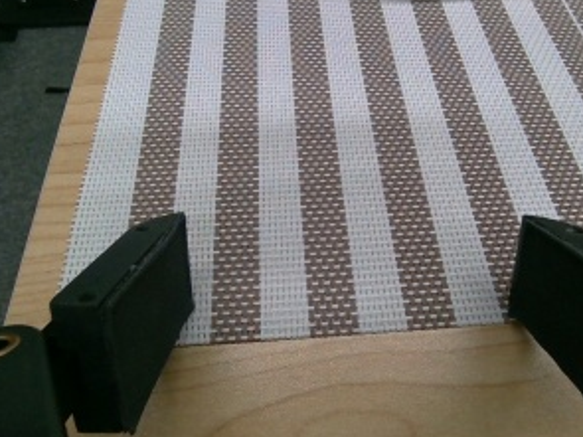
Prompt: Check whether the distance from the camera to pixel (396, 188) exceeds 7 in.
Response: no

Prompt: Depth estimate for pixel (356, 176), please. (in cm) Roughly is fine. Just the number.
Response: 12

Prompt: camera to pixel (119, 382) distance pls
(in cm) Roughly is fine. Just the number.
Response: 6

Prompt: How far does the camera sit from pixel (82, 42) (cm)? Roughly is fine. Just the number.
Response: 113

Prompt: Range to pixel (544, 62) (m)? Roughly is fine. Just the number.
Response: 0.14

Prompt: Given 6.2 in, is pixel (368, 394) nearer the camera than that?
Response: yes

